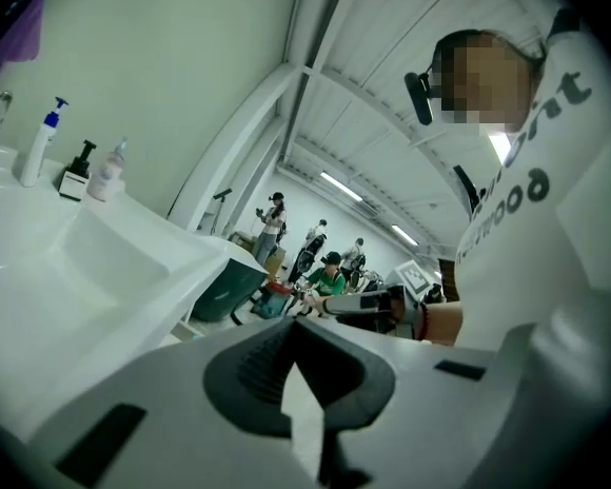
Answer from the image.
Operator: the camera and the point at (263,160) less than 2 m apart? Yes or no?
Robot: No
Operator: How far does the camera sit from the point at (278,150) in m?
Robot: Around 2.92 m
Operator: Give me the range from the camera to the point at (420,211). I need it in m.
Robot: Around 3.27 m
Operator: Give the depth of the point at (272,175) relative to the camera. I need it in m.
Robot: Around 3.68 m
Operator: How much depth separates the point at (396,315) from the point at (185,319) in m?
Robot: Around 0.15 m
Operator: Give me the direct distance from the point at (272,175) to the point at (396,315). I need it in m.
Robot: Around 4.03 m
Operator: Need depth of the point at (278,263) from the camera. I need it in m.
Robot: Around 3.01 m
